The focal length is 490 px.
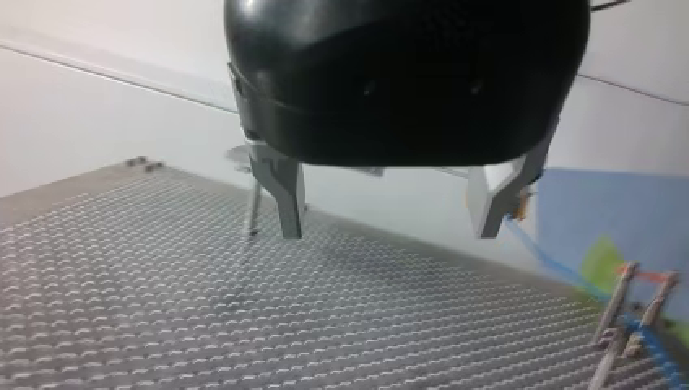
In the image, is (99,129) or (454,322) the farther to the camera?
(99,129)

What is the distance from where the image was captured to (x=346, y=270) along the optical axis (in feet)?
1.930

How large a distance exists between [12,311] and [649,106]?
3.750 ft

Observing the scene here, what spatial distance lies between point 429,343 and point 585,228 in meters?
0.674

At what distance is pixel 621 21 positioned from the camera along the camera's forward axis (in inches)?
38.05

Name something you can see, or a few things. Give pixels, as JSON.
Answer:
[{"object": "clip", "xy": [631, 312]}]

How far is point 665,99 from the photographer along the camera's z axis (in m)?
1.026

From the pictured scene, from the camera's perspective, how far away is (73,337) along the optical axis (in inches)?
14.55

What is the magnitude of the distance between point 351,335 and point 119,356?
19.6cm

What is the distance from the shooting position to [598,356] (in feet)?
1.762

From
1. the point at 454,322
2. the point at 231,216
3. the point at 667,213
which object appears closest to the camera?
the point at 454,322

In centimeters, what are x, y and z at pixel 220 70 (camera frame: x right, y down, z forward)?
(-30.4, -32.7, 115.8)

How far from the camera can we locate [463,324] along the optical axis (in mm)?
532

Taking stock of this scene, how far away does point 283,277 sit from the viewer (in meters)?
0.536

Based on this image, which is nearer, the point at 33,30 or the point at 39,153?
the point at 33,30

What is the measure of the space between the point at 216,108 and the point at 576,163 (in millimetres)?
844

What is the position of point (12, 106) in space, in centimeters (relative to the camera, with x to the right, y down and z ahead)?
(-84.9, -26.1, 124.1)

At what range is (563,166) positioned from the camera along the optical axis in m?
1.128
